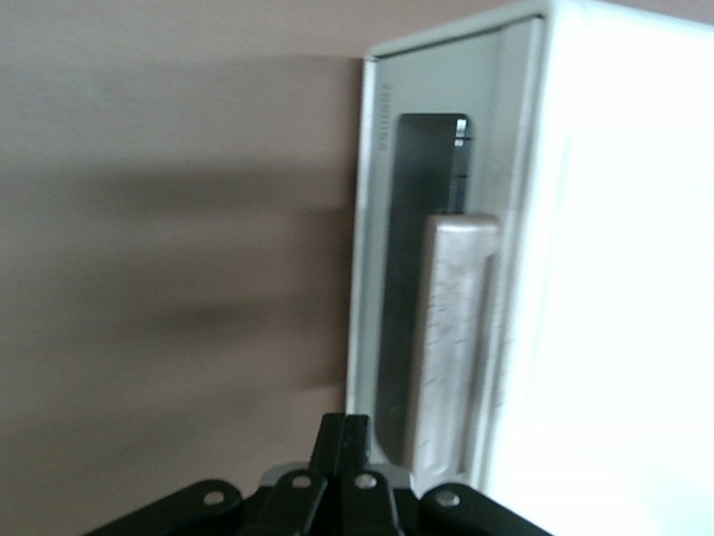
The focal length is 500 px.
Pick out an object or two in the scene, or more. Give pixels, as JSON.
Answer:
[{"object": "shut oven door", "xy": [411, 275]}]

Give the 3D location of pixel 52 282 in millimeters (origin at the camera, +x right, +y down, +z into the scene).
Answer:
(-190, 9, 319)

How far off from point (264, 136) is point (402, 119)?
0.102m

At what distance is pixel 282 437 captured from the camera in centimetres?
40.9

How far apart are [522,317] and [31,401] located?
0.317 metres

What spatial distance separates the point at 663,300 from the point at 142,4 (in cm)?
32.5

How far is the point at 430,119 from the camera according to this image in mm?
254

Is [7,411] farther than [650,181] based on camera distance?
Yes

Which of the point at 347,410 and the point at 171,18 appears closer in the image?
the point at 171,18

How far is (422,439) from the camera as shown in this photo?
0.220 meters

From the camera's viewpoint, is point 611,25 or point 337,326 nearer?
point 611,25

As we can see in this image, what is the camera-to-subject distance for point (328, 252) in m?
0.380

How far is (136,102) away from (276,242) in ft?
0.411

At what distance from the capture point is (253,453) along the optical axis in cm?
40.4

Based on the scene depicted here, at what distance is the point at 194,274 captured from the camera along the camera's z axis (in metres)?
0.348

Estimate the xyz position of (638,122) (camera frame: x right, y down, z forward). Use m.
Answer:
(0.110, -0.057, 0.187)

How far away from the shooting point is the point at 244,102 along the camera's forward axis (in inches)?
12.95

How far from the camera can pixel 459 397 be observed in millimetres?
219
